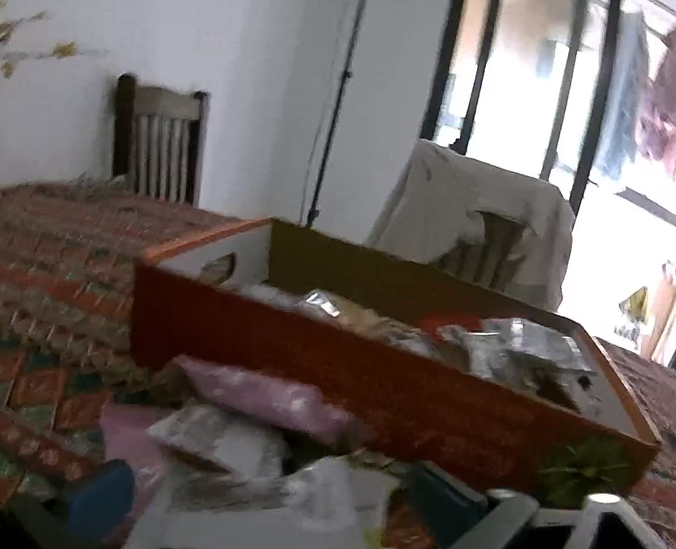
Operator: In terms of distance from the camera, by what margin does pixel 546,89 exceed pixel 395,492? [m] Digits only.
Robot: 1.74
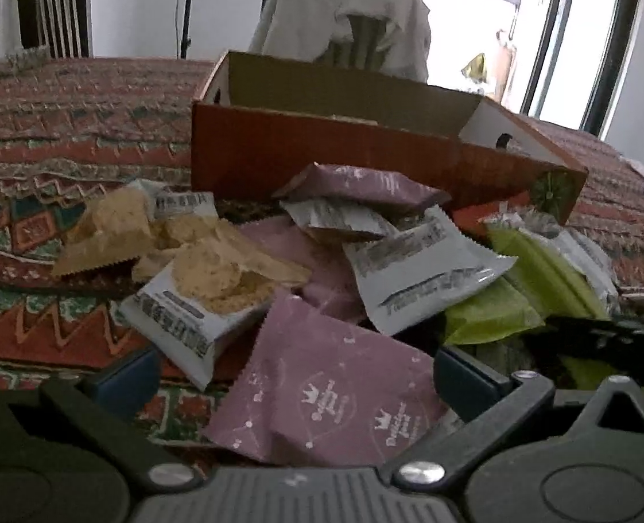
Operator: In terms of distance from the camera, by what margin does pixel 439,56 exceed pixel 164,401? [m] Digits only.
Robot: 3.34
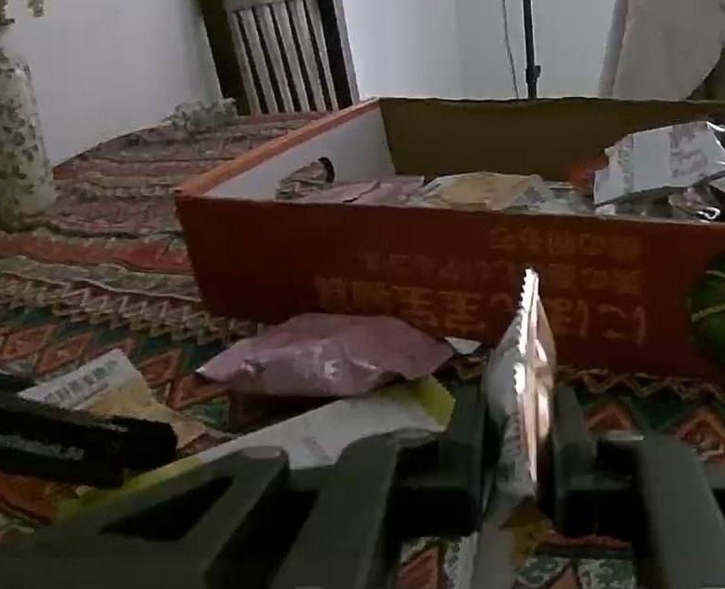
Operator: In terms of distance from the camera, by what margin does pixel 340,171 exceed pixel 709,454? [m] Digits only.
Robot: 0.27
